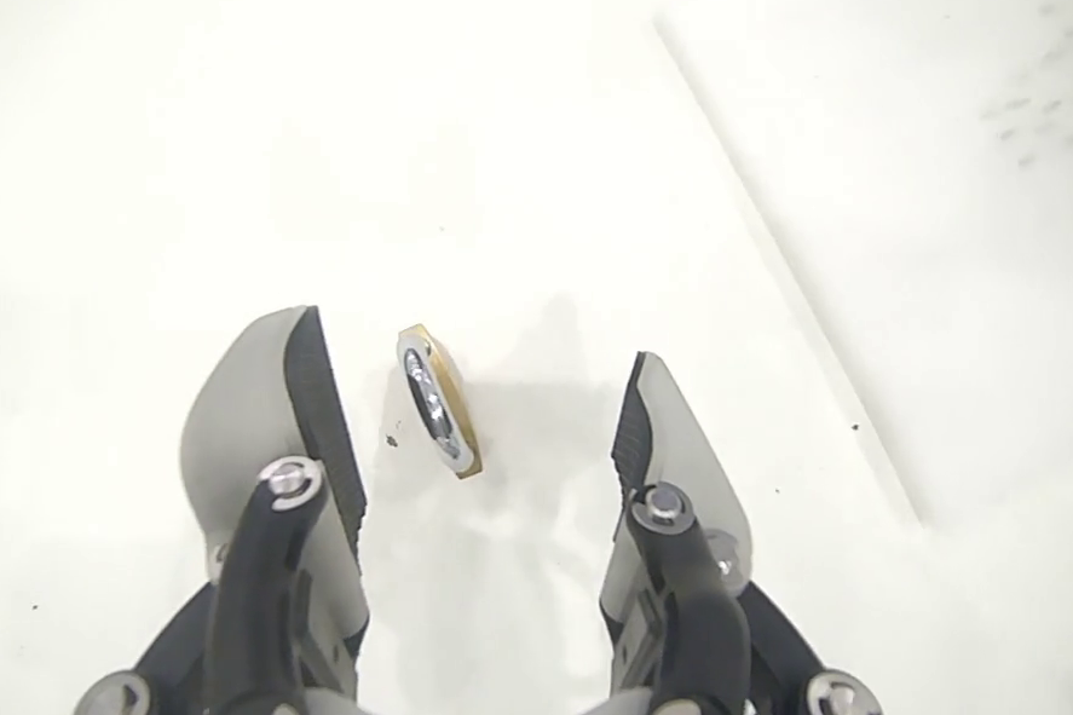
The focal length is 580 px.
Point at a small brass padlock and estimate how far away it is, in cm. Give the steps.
Location: (438, 420)
Opposite edges: (415, 324), (465, 478)
Span in the image = √((465 - 415)² + (478 - 324)²) = 162 px
True span ≈ 4.9 cm
Distance = focal length · true span / span in the image = 580 · 4.9 / 162 = 17.5 cm
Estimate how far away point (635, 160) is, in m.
0.199
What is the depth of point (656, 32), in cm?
20.1
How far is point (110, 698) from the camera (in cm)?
7.2
